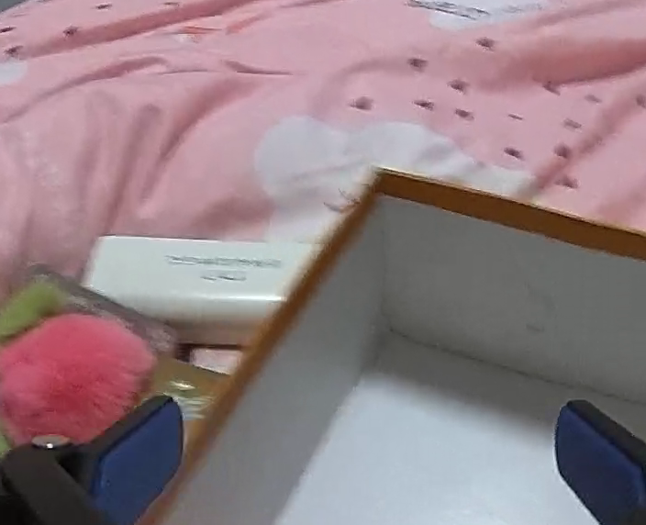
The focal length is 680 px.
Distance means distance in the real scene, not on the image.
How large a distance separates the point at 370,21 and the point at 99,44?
28.3 cm

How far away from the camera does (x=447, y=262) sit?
0.33 m

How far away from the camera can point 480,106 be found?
537 mm

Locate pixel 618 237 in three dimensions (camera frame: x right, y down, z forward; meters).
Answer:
(0.127, -0.010, 0.277)

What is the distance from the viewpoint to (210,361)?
382 millimetres

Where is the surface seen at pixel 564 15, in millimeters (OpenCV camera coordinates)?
(237, -244, 620)

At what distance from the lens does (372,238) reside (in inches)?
12.93

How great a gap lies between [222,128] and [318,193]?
0.08m

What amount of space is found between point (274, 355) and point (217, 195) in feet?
0.64

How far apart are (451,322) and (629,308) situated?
0.10 metres

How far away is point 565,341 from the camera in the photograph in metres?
0.33

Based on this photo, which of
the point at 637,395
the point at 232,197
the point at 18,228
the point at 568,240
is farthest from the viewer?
the point at 232,197

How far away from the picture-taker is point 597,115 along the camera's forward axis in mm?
515

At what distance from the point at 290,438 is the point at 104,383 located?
0.09 meters

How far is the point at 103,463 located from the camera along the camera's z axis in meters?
0.10

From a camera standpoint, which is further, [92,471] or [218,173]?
[218,173]

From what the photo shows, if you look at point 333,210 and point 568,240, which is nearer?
point 568,240

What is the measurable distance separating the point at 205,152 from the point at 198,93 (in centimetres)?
5.4

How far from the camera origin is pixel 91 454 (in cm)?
9.9

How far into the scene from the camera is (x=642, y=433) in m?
0.32

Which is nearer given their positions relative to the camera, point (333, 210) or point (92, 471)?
point (92, 471)

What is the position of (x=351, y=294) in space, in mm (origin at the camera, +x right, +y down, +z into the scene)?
(14, 15, 325)

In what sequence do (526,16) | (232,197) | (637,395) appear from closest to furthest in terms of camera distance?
(637,395), (232,197), (526,16)
